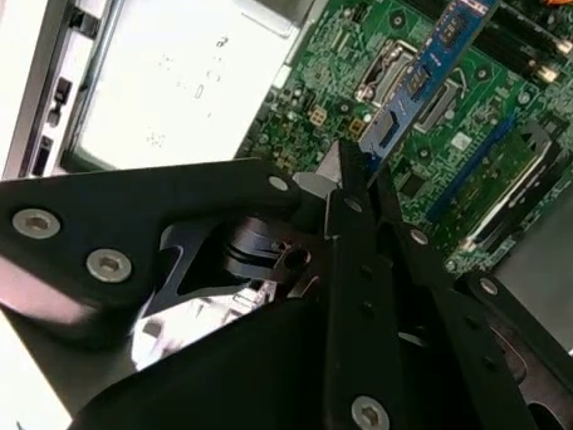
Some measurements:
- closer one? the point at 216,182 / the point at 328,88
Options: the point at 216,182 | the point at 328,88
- the point at 216,182
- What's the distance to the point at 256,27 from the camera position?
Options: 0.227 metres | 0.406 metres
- 0.227 metres
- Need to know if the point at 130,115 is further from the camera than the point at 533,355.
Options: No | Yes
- Yes
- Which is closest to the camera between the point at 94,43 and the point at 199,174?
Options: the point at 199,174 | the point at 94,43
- the point at 199,174
